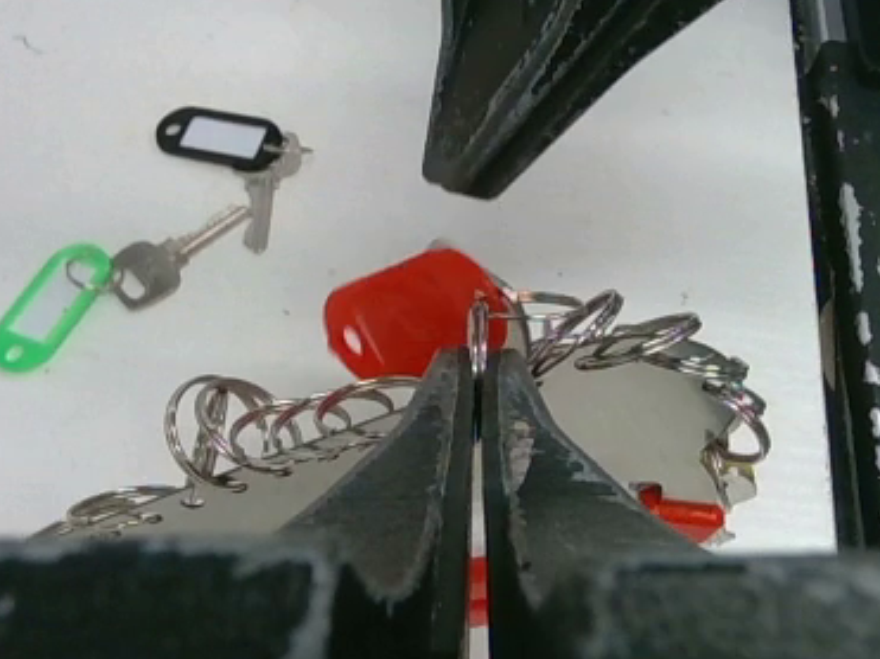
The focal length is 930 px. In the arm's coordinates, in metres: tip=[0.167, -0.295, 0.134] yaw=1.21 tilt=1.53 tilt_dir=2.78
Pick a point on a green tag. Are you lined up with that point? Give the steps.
Green tag: at (60, 295)
Spot straight below the gripper: (485, 595)
Gap right in the picture ≈ -0.137 m
Gap up in the picture ≈ 0.092 m
Picture right, in the arm's axes = (cos(yaw), sin(yaw)) = (cos(1.21), sin(1.21)) = (0.353, 0.936)
Picture up, in the arm's axes = (-sin(yaw), cos(yaw)) = (-0.936, 0.353)
Move = gap right * picture right + gap up * picture up = -0.137 * (0.353, 0.936) + 0.092 * (-0.936, 0.353) = (-0.134, -0.096) m
Target = tip + move = (0.167, -0.295) + (-0.134, -0.096) = (0.033, -0.391) m
Distance to move = sqrt((-0.134)^2 + (-0.096)^2) = 0.165 m
Lined up (within 0.02 m)? 0.165 >= 0.02, so no
